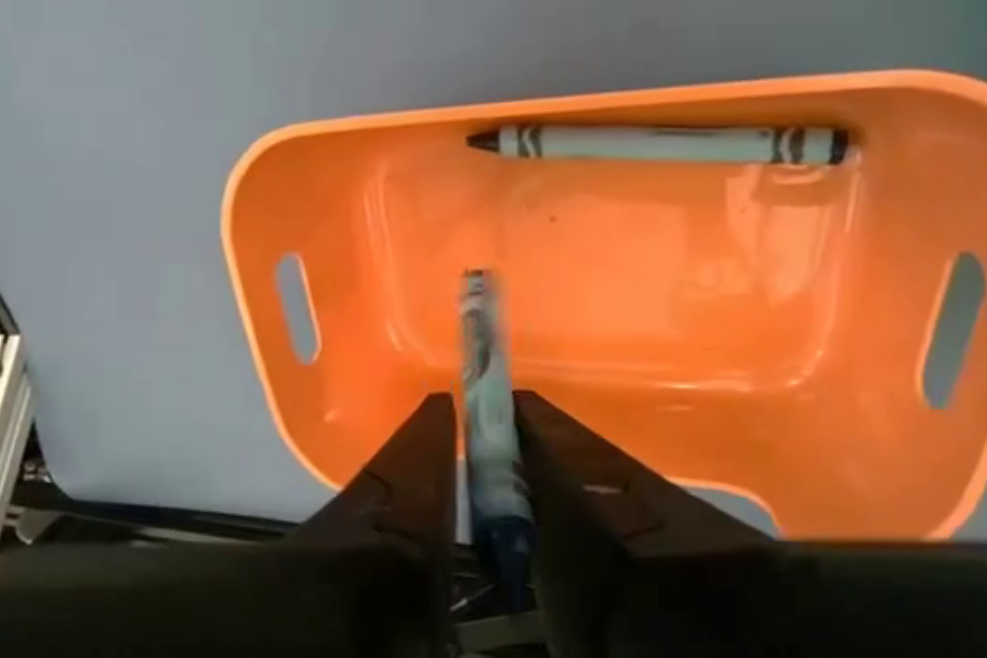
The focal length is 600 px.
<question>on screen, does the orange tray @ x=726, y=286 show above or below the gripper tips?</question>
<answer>Above.</answer>
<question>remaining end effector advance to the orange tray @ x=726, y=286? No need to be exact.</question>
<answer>2 in.</answer>
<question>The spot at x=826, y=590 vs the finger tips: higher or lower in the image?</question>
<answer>Lower.</answer>
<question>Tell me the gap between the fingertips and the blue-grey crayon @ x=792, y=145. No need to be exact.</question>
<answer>4 in.</answer>
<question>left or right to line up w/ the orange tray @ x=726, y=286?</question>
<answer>Right.</answer>
